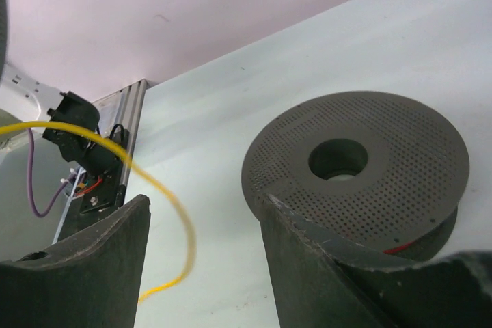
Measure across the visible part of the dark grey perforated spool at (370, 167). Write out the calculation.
Physical size ≈ 19.5 cm
Edges: (257, 135), (462, 193)
Size in the image = √((462 − 257)² + (193 − 135)²) = 213 px
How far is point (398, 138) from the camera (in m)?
0.27
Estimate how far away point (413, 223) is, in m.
0.22
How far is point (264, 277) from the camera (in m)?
0.31
